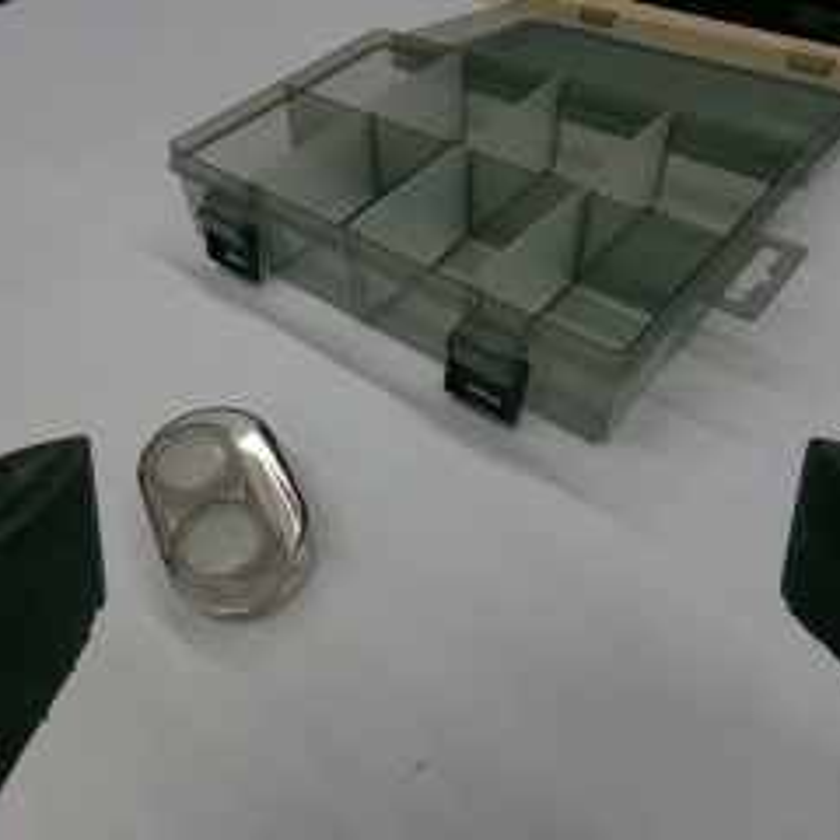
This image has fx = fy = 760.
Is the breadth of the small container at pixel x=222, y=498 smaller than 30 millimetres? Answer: no
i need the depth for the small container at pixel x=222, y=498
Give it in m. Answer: 0.210
